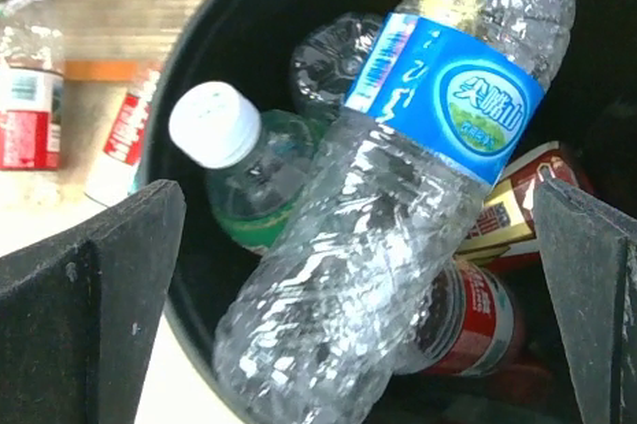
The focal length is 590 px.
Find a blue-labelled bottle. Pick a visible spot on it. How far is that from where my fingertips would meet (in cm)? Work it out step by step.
Where the fingertips would meet: at (357, 190), depth: about 15.0 cm
Blue-labelled bottle: at (462, 63), depth: about 19.5 cm
Forward = object depth - fingertip depth = 19.5 - 15.0 = 4.5 cm
Right of the fingertips: about 3.4 cm
Down from the fingertips: about -3.7 cm
Total distance = sqrt(forward^2 + right^2 + down^2) = sqrt(4.5^2 + 3.4^2 + (-3.7)^2) = 6.7 cm
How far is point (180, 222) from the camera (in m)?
0.150
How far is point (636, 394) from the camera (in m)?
0.095
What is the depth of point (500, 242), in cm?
37.9
